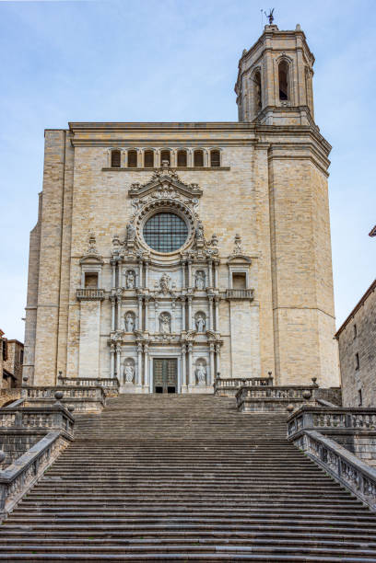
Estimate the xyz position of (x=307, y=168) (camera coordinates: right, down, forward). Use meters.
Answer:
(5.88, -5.56, 36.22)

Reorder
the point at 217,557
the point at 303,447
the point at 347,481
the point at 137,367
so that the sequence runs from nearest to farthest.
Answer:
the point at 217,557 < the point at 347,481 < the point at 303,447 < the point at 137,367

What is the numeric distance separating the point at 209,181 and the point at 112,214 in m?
5.02

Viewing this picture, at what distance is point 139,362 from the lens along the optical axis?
108 feet

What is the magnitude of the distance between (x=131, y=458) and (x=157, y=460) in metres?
0.61

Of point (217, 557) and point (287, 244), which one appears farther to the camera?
point (287, 244)

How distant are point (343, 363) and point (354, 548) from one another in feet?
56.9

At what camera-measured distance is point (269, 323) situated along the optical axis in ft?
111

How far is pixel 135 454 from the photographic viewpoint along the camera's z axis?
660 inches

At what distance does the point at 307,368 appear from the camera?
33000 millimetres

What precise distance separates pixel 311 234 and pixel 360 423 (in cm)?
1865

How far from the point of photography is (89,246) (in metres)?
34.6

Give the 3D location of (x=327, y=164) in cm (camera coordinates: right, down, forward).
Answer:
(723, -608, 3806)

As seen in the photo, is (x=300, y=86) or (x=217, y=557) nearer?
(x=217, y=557)

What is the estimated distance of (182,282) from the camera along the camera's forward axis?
3431 cm

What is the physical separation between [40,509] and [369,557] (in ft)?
19.5

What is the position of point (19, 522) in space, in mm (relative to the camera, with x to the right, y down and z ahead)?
(-2983, 4291, 13039)

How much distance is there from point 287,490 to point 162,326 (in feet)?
64.7

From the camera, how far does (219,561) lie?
37.9 feet

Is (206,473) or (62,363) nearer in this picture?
(206,473)

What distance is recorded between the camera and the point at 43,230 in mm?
35312

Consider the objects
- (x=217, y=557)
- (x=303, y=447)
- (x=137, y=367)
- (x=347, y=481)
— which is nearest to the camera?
(x=217, y=557)

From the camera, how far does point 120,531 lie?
41.3 feet
